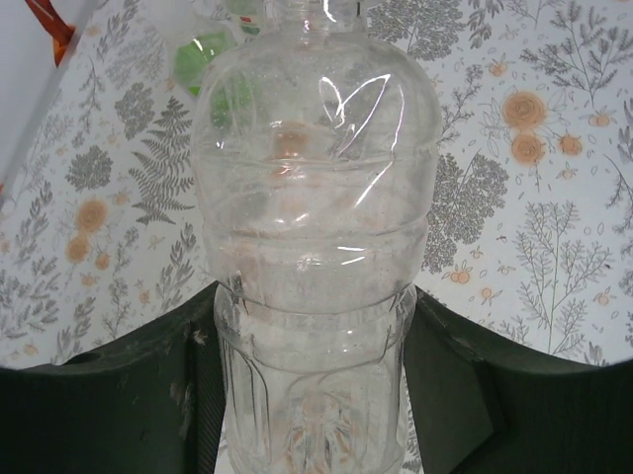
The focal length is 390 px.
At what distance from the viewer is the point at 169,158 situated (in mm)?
447

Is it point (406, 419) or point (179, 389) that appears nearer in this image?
point (179, 389)

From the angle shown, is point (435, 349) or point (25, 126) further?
point (25, 126)

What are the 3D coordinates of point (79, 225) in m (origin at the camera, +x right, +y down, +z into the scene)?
(-0.274, -0.014, 0.452)

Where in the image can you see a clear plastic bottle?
(316,217)

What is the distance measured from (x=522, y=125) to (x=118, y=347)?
41.0cm

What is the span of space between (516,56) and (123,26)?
480mm

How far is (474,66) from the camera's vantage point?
0.402 metres

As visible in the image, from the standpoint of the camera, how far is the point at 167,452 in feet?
0.273

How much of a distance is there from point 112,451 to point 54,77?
0.610 metres

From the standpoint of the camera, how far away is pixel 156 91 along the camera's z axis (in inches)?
18.52

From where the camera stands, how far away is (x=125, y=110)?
0.474 meters

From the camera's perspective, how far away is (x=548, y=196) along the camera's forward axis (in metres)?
0.362

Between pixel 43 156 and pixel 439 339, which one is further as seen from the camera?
pixel 43 156

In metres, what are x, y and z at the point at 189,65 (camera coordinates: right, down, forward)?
(-0.105, -0.147, 0.328)

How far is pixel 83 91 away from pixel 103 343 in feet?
1.048

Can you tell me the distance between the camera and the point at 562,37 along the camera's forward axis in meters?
0.391

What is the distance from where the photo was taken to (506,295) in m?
0.351
